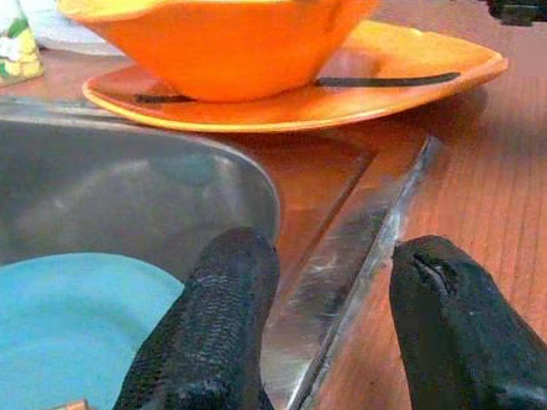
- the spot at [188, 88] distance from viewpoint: 268 mm
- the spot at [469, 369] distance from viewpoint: 61 mm
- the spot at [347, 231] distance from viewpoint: 177 mm
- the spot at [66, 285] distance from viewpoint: 287 mm
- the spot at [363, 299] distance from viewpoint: 155 mm
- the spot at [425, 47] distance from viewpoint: 327 mm
